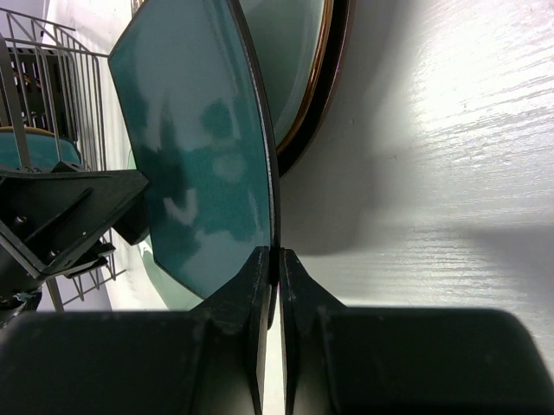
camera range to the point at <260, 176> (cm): 15.0
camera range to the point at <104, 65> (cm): 44.1
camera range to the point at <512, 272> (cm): 12.9
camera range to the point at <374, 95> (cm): 15.8
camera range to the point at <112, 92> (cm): 44.4
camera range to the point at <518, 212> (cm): 12.3
